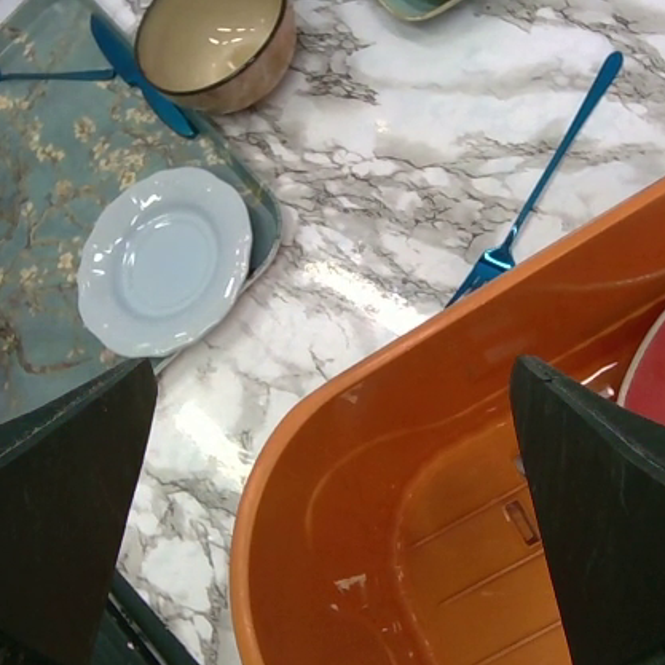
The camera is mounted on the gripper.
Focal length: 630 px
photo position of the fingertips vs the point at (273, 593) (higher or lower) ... higher
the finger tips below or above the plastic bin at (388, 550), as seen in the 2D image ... above
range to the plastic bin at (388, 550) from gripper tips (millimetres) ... 215
